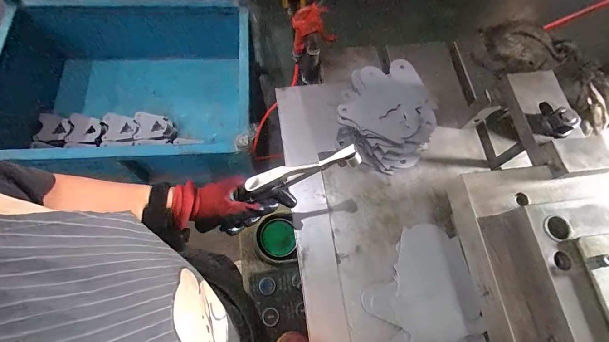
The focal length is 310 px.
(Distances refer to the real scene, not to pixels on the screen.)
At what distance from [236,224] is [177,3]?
135.7 centimetres

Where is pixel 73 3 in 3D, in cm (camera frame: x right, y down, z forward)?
(-99.8, -72.3, 135.7)

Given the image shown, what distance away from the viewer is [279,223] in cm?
58.2

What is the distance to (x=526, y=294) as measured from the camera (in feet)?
1.182

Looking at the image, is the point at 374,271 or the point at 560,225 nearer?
the point at 560,225

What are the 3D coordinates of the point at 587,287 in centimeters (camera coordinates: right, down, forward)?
(30.2, 12.5, 33.4)

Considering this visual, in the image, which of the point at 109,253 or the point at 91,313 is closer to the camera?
the point at 91,313

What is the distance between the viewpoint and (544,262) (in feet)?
1.122

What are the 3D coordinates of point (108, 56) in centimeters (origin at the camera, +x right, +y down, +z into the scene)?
(-99.6, -58.0, 159.6)

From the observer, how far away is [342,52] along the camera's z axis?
688 millimetres

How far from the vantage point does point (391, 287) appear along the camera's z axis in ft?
1.642

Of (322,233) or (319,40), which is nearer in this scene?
(322,233)

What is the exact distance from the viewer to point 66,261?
0.215 m

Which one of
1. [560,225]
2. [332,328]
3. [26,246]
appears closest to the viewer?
[26,246]

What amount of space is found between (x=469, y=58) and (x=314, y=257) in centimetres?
54.3

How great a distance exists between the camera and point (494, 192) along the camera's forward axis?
422 millimetres

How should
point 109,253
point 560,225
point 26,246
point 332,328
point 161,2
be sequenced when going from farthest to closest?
point 161,2
point 332,328
point 560,225
point 109,253
point 26,246

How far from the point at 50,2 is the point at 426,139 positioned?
5.388 ft

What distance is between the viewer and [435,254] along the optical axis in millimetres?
516

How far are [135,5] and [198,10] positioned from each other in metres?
0.324

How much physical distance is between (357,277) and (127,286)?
1.180 feet

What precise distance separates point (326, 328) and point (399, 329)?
11.1 centimetres

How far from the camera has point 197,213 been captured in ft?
1.404
